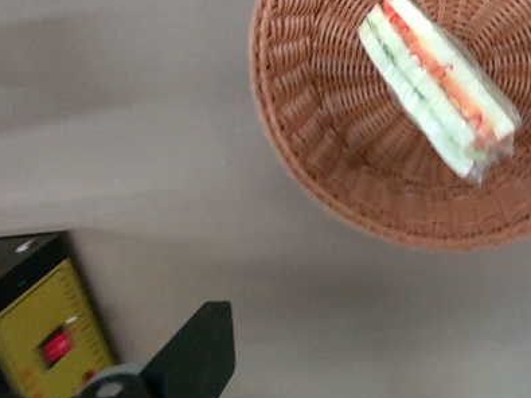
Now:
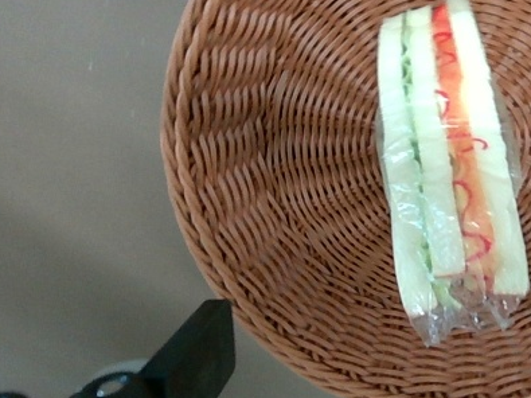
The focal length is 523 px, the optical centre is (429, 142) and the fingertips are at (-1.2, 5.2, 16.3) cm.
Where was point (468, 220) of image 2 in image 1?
[464, 111]
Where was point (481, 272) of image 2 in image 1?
[484, 133]
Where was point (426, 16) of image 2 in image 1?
[380, 12]
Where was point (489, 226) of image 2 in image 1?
[475, 107]
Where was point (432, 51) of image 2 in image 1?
[394, 31]
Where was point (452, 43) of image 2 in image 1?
[401, 19]
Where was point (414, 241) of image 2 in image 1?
[444, 139]
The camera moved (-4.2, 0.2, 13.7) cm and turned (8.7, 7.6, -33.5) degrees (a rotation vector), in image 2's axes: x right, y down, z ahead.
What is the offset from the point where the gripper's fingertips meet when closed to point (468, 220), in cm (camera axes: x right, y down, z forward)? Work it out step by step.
Match in image 1: (464, 111)
Lens distortion: small
Without the rotation = (464, 111) rotated by (-8.7, -7.6, 33.5) degrees = (387, 191)
Shift in x = 387 - 468 = -81 px
Pixels from centre = 387 - 429 = -42 px
Depth = (focal length * move right - pixels from centre * move ahead) / shift = (523 * (-4.2) - (-42) * 13.7) / (-81) = (-2196.6 - (-575.4)) / (-81) = -1621.2 / (-81) = 20.0 cm
Right of the camera = (x - centre x) * depth / focal length = (468 - 429) * 20.0 / 523 = 1.5 cm
Down from the camera = (y - centre y) * depth / focal length = (220 - 142) * 20.0 / 523 = 3.0 cm
Offset = (right, down, depth) - fingertips = (1.5, 3.0, 20.0) - (-1.2, 5.2, 16.3) = (2.7, -2.2, 3.7) cm
Would the fingertips close on that exact spot? no
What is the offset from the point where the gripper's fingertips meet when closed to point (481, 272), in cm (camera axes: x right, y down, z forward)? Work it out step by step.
Match in image 1: (484, 133)
Lens distortion: small
Without the rotation = (484, 133) rotated by (-8.7, -7.6, 33.5) degrees = (391, 221)
Shift in x = 391 - 481 = -90 px
Pixels from centre = 391 - 429 = -38 px
Depth = (focal length * move right - pixels from centre * move ahead) / shift = (523 * (-4.2) - (-38) * 13.7) / (-90) = (-2196.6 - (-520.6)) / (-90) = -1676 / (-90) = 18.6 cm
Right of the camera = (x - centre x) * depth / focal length = (481 - 429) * 18.6 / 523 = 1.8 cm
Down from the camera = (y - centre y) * depth / focal length = (272 - 142) * 18.6 / 523 = 4.6 cm
Offset = (right, down, depth) - fingertips = (1.8, 4.6, 18.6) - (-1.2, 5.2, 16.3) = (3.0, -0.6, 2.3) cm
Would the fingertips close on that exact spot? no
